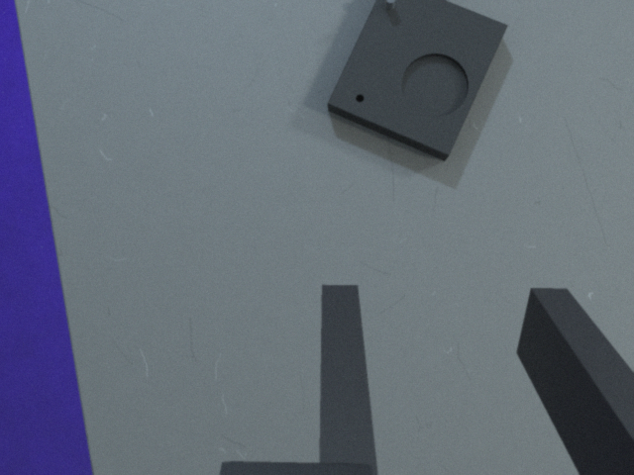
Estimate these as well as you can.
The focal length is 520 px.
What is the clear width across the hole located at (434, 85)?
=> 40 mm
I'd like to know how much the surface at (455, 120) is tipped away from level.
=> 0 degrees
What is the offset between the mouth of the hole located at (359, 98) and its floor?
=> 7 mm
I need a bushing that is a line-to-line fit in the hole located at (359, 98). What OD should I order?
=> 5 mm
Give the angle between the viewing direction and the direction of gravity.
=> 6 degrees
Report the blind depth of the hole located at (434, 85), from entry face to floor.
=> 4 mm
